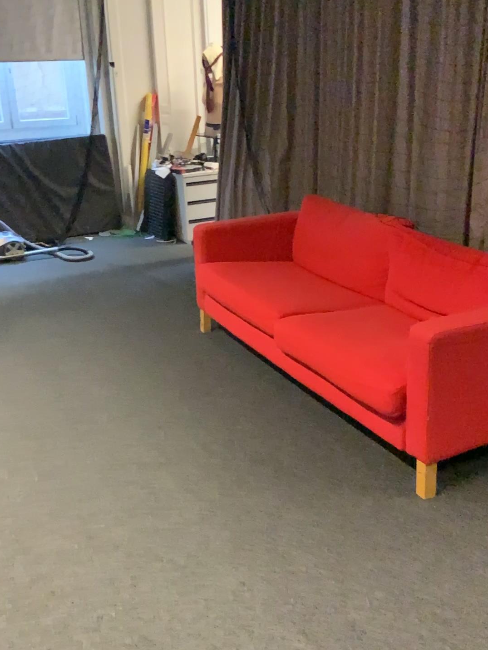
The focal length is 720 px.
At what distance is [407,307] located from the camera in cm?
321

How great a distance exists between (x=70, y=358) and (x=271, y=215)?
56.6 inches

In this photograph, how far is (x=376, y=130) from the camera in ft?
13.6

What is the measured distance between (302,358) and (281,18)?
2.67 metres

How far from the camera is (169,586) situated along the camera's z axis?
2199 mm

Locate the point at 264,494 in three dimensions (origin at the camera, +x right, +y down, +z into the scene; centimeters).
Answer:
(7, 62, 265)

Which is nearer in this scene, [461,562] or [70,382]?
[461,562]

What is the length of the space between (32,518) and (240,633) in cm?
93

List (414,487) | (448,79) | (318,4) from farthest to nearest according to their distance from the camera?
(318,4), (448,79), (414,487)

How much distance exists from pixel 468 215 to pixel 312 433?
4.46ft

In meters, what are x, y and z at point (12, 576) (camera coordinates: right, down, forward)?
(-0.72, 0.78, 2.27)

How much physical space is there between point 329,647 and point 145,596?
57 centimetres

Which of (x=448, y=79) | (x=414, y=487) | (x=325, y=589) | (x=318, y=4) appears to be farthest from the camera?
(x=318, y=4)

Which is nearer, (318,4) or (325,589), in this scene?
(325,589)

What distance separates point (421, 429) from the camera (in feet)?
8.13

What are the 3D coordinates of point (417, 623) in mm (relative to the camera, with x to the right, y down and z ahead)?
(481, 828, 2010)

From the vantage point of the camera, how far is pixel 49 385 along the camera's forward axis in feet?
11.8

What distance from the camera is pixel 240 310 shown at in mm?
3652

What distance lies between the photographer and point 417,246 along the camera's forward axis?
335 centimetres

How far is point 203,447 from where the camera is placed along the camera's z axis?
2.99m

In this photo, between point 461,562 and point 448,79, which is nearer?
point 461,562

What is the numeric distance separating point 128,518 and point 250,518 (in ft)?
1.40

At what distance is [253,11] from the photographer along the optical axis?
4.93 m
